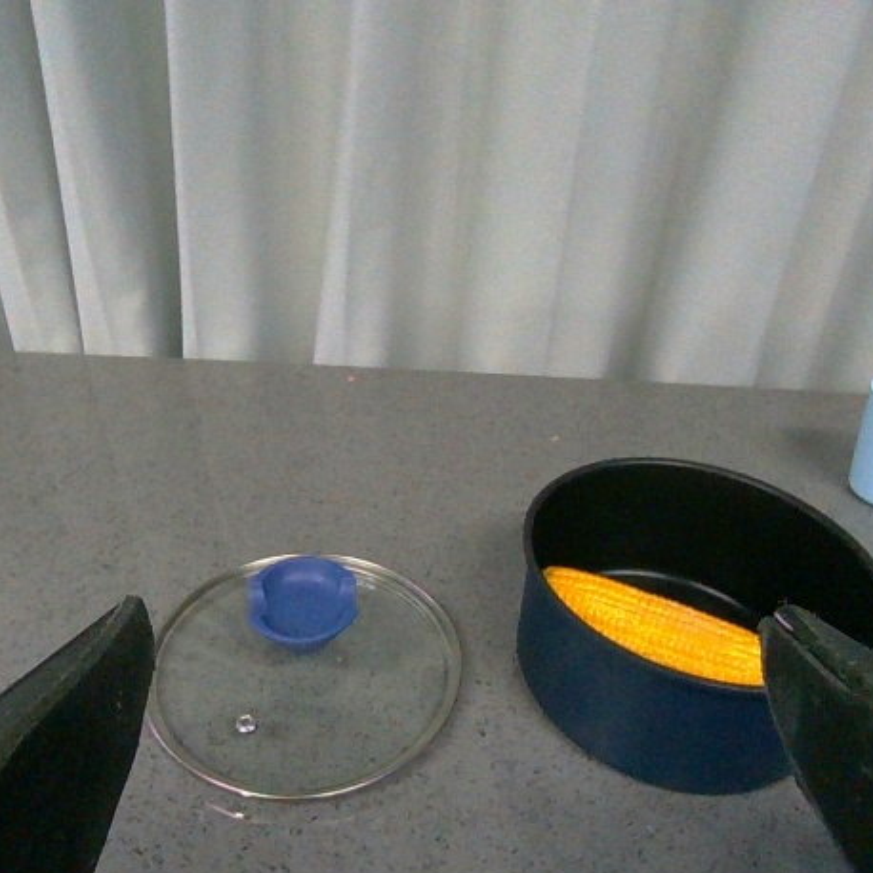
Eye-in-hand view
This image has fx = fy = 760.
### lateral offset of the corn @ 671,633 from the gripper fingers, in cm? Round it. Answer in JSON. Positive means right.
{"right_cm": 13}

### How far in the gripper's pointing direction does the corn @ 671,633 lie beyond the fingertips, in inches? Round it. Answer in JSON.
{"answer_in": 8}

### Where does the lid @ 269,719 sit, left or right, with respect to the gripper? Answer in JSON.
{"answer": "left"}

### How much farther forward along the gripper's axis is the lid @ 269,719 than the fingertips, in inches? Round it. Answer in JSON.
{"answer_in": 7}

